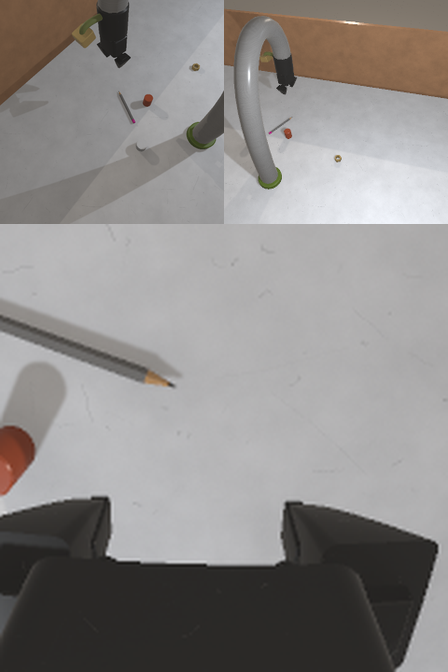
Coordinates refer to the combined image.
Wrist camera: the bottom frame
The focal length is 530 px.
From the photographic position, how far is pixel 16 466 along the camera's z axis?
285mm

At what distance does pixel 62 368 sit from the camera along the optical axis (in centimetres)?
29.7

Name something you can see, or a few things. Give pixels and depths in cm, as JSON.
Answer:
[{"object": "cylinder", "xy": [0, 461], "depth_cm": 27.6}, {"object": "pencil", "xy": [60, 345], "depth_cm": 28.3}]

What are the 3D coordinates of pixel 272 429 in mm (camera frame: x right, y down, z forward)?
(28, -11, 309)

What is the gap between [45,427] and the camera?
0.311 m

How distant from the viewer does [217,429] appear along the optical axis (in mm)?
310

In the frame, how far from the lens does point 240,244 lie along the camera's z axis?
269mm

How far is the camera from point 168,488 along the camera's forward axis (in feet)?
1.068

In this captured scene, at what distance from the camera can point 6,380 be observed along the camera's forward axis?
30.0cm

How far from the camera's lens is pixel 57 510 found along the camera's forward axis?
0.403 ft
